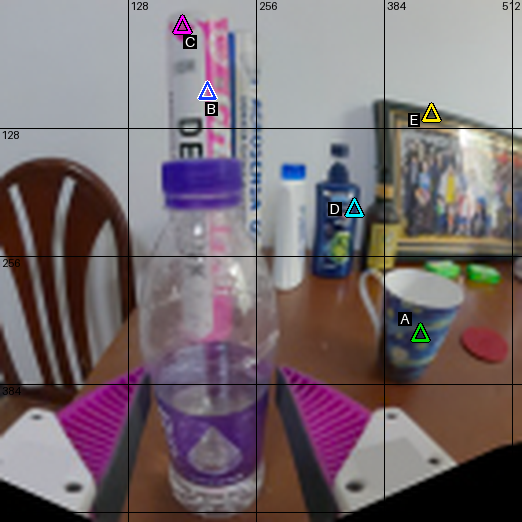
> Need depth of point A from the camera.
~10.9 inches
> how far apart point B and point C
~3.2 inches
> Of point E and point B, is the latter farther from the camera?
no
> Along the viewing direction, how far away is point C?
~9.9 inches
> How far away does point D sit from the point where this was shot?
~21.1 inches
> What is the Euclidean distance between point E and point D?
~13.2 inches
